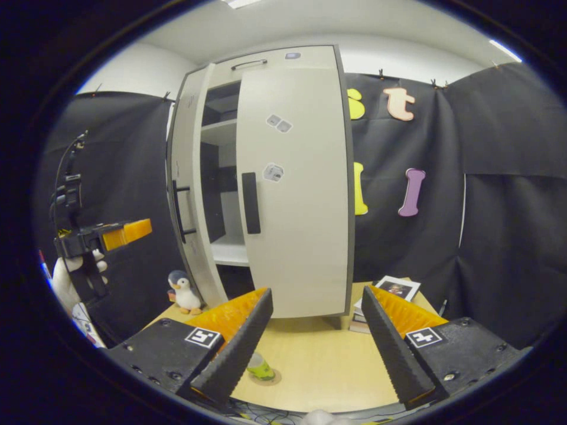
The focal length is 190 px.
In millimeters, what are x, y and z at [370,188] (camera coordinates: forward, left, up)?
(883, -438, 141)

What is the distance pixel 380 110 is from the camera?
0.794 m

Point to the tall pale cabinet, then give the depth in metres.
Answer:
(266,177), 0.417 metres

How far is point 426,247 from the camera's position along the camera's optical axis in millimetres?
849

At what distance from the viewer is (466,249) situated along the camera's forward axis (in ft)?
2.250

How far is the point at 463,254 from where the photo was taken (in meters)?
0.718

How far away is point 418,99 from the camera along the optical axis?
2.269 feet

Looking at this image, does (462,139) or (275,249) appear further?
(462,139)

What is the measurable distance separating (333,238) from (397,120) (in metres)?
0.869

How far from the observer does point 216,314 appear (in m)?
0.098

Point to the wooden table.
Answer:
[318,360]

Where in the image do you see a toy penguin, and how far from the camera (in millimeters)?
(184, 292), 651 millimeters

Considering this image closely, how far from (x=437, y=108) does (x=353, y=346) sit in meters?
1.393

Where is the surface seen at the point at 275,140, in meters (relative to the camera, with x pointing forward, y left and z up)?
(0.400, 0.023, 0.184)

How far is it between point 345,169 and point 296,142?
0.426 feet

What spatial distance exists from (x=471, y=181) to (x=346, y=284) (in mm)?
929

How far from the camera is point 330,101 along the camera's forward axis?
370 mm

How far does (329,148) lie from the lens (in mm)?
394

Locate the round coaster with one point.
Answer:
[273,378]

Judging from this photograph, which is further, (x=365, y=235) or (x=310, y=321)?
(x=365, y=235)

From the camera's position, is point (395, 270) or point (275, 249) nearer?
point (275, 249)
